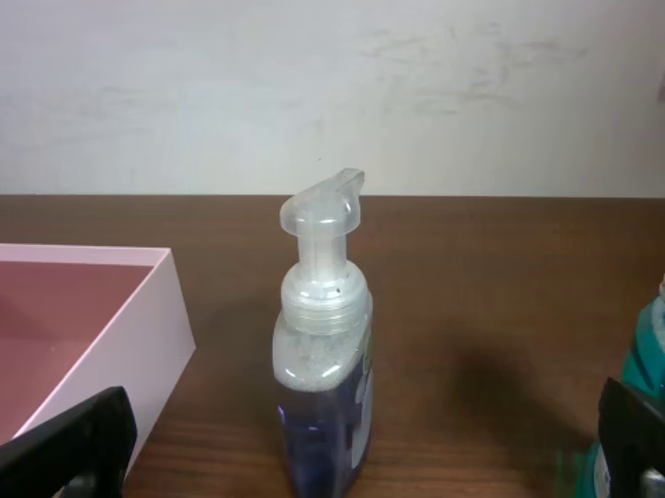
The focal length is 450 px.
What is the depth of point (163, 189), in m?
0.640
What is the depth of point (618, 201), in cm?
59.2
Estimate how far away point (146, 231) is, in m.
0.545
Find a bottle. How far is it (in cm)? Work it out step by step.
Location: (323, 323)
Opposite edges: (274, 334), (370, 332)
Span in the image = √((370 - 274)² + (334 - 332)²) = 96 px
True span ≈ 4.5 cm
Depth = focal length × true span / span in the image = 450 × 4.5 / 96 = 21.1 cm
